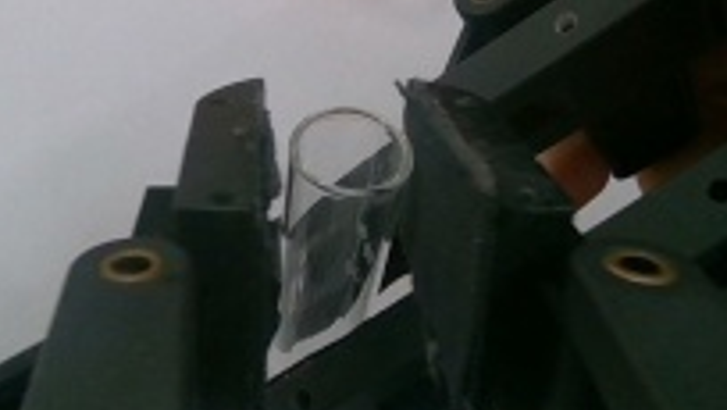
Of the spot at pixel x=614, y=301 and the spot at pixel x=425, y=155, the one in front from the camera's view is the spot at pixel x=614, y=301.
From the viewpoint of this photo, the spot at pixel x=48, y=229 is 0.240 meters away.
In this photo, of the spot at pixel x=19, y=240 and the spot at pixel x=618, y=404, the one closer to the camera is the spot at pixel x=618, y=404.
